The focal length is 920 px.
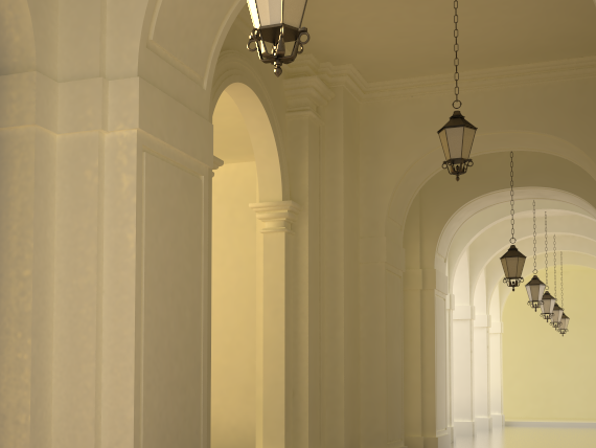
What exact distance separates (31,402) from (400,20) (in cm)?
832

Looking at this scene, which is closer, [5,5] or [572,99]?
[5,5]

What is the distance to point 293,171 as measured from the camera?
14.4 m

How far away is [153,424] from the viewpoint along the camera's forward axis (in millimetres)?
7449

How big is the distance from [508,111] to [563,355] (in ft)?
88.1

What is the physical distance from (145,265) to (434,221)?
13083mm

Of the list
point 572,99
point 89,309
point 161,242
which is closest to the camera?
point 89,309

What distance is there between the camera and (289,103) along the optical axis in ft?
48.0

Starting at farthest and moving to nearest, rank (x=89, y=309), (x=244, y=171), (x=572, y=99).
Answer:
(x=244, y=171)
(x=572, y=99)
(x=89, y=309)

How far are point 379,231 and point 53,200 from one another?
8.71m

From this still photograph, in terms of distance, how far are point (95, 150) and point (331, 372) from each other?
7.80 metres

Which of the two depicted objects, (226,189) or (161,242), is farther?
(226,189)

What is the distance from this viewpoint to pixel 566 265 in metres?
35.4

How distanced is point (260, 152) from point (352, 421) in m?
4.57

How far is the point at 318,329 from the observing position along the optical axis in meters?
14.3

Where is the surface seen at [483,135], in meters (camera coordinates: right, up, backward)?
(3.05, 1.43, -15.52)

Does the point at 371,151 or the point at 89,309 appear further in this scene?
the point at 371,151

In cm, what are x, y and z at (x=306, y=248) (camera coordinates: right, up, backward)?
(13, -39, -1409)

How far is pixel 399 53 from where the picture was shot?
14574 mm

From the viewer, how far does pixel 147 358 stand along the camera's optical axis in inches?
293

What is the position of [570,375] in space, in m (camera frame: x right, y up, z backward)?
(11.74, -6.53, -39.46)

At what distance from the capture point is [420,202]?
65.9 ft

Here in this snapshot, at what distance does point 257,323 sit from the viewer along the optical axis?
14143mm
